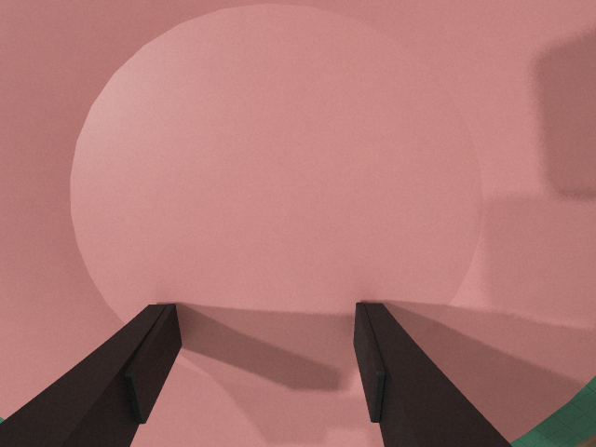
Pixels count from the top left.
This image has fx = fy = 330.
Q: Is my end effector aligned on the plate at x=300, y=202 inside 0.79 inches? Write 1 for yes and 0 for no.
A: 0
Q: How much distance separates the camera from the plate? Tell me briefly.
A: The camera depth at the plate is 3.5 inches.
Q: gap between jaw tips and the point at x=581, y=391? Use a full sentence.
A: Measured from the fingertips, the point at x=581, y=391 is 4.7 inches away.
